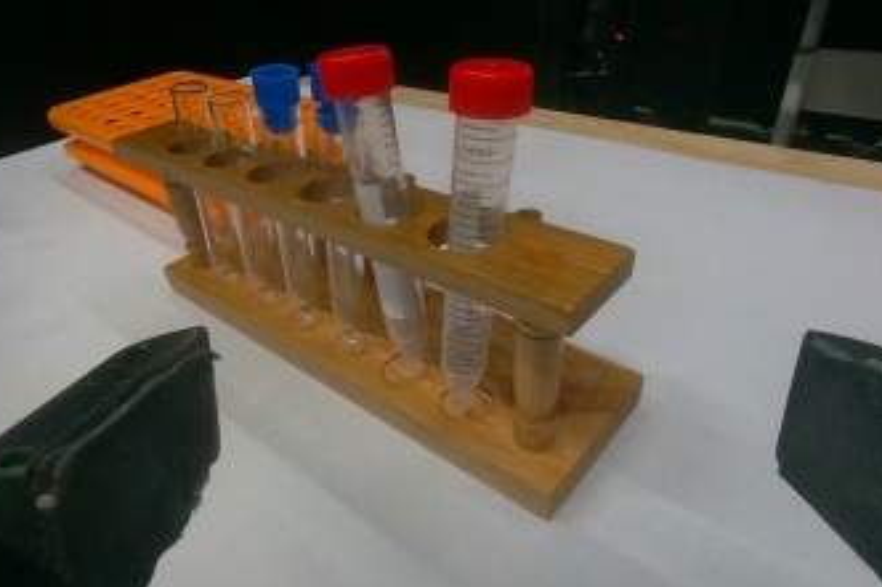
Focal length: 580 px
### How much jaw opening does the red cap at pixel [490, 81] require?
2.1 cm

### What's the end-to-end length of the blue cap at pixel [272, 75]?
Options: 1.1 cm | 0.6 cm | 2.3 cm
2.3 cm

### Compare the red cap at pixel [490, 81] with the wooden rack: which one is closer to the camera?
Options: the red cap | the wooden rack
the red cap

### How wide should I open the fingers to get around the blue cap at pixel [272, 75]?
1.4 cm

